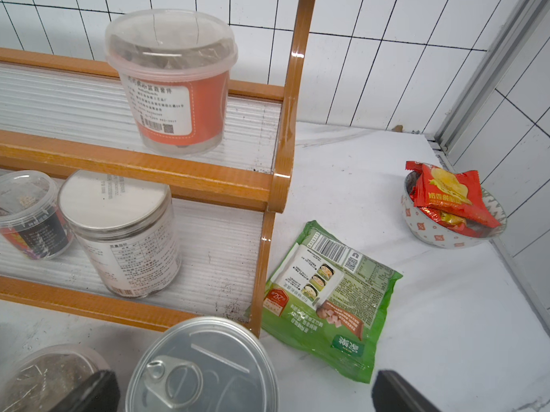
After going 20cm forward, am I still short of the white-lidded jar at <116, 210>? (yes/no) no
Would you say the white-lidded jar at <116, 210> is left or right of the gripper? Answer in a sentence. Aligning the TCP with the white-lidded jar at <116, 210> requires a shift to the left.
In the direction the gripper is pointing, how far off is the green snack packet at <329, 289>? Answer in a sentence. The axial distance from the jaws to the green snack packet at <329, 289> is 18.1cm.
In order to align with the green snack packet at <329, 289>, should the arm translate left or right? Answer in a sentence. Measured against the claw, the green snack packet at <329, 289> lies right.
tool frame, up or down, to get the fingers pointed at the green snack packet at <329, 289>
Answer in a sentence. To aim directly at the green snack packet at <329, 289>, the end effector must shift, in its own frame, down.
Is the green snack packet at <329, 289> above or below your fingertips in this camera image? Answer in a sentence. In the camera image, the green snack packet at <329, 289> is above the fingertips.
